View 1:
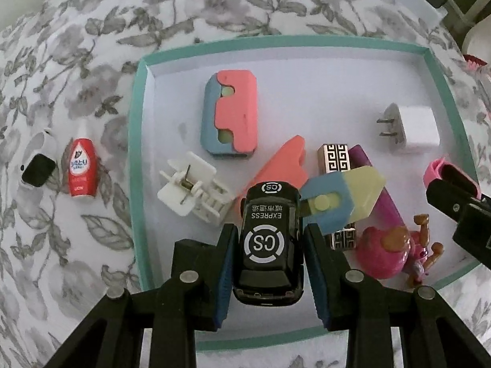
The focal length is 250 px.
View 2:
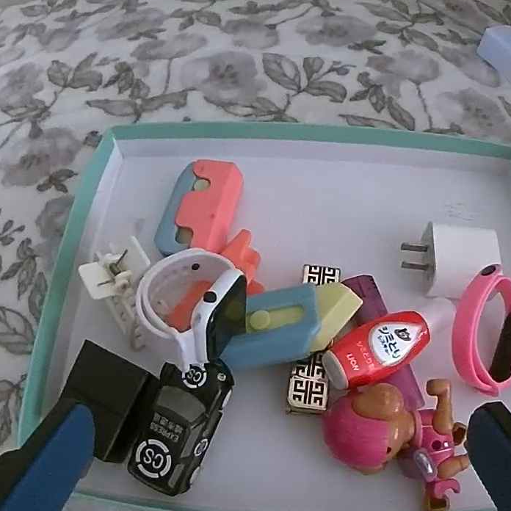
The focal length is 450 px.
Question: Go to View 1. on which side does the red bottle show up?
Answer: left

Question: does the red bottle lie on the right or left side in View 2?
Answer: right

